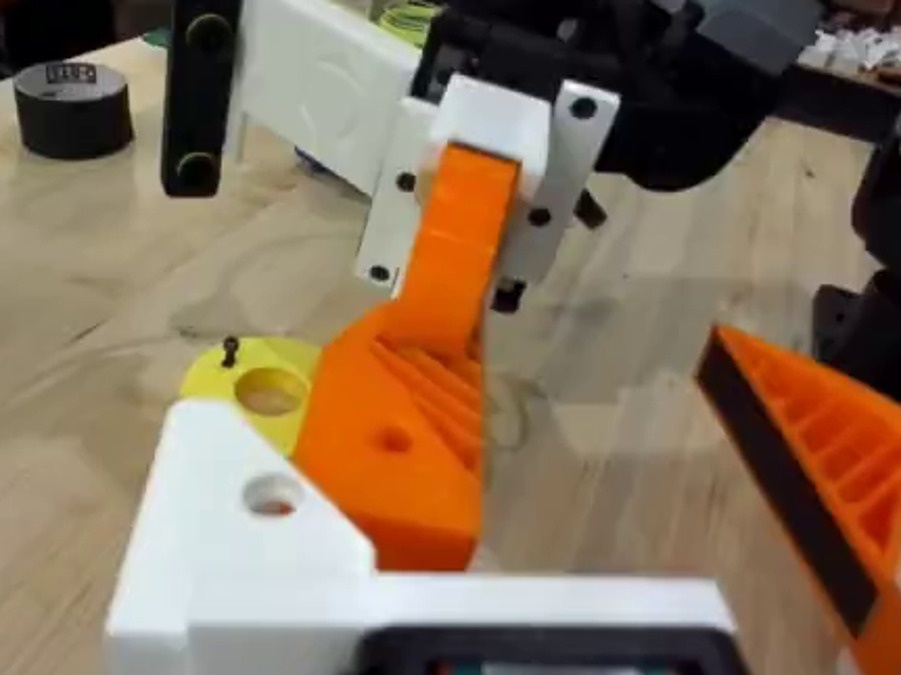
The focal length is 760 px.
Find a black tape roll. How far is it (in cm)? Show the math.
Pixel: (74, 111)
Opposite edges: (19, 116), (127, 103)
Apparent size = √((127 - 19)² + (116 - 103)²) = 109 px
Physical size ≈ 8.0 cm
Depth = focal length · physical size / apparent size = 760 · 8.0 / 109 = 55.8 cm
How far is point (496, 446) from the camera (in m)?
0.40
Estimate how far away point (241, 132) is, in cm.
33.8
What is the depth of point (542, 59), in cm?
24.3
